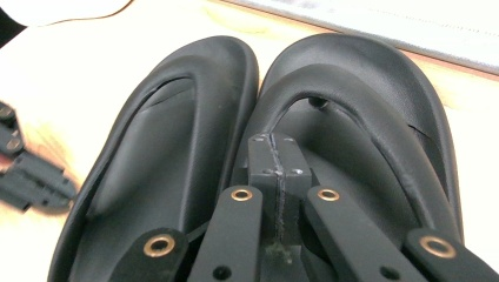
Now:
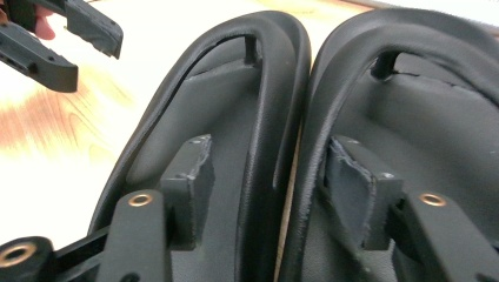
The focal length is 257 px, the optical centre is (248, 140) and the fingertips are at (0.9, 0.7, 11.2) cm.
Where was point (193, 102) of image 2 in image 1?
[150, 133]
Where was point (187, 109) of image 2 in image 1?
[147, 141]
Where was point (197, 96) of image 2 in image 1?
[153, 127]
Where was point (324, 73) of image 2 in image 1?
[260, 109]
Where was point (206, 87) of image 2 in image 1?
[162, 117]
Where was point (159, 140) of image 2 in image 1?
[117, 172]
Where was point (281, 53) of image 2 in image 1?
[214, 98]
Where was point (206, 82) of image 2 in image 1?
[162, 112]
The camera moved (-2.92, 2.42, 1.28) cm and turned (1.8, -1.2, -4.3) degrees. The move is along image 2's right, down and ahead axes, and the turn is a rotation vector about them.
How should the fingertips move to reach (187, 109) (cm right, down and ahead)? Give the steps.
In image 1: (147, 141)
Lens distortion: small
Corrected for the turn = (147, 141) rotated by (-1.8, 1.2, 4.3) degrees = (153, 142)
Disparity in x = 153 - 187 = -34 px
Pixels from centre = 153 - 248 = -95 px
Depth = (focal length × move right - pixels from centre × move ahead) / disparity = (257 × (-2.92) - (-95) × 1.28) / (-34) = (-750.44 - (-121.6)) / (-34) = -628.84 / (-34) = 18.5 cm
Right of the camera = (x - centre x) × depth / focal length = (187 - 248) × 18.5 / 257 = -4.4 cm
Down from the camera = (y - centre y) × depth / focal length = (109 - 140) × 18.5 / 257 = -2.2 cm
Offset = (right, down, depth) - fingertips = (-4.4, -2.2, 18.5) - (0.9, 0.7, 11.2) = (-5.3, -2.9, 7.3) cm
Is that point where the fingertips would close? no
